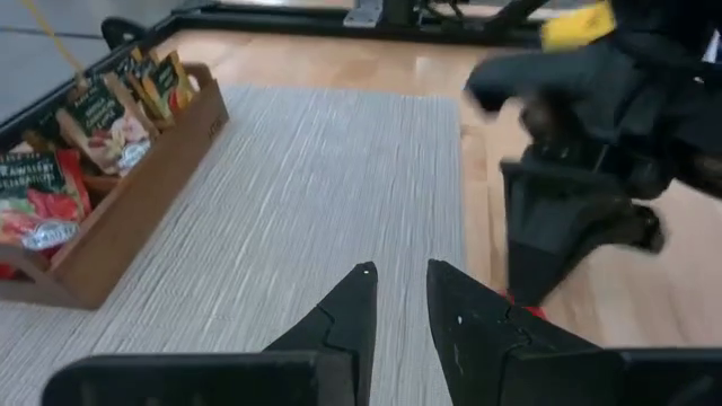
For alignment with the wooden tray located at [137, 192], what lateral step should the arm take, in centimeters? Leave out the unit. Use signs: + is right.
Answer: -18.5
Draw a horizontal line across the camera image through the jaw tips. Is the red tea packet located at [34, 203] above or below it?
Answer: Above
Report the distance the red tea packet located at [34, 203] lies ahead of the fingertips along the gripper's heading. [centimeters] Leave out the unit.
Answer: 11.7
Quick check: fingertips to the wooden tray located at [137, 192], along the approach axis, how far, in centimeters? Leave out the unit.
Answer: 16.8
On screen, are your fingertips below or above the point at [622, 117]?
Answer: Below
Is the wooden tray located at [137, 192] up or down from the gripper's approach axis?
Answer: down
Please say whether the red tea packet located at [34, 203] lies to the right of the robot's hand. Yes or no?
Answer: No
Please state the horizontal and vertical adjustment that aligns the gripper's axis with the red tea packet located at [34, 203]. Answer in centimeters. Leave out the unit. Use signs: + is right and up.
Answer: (-21.8, -2.0)
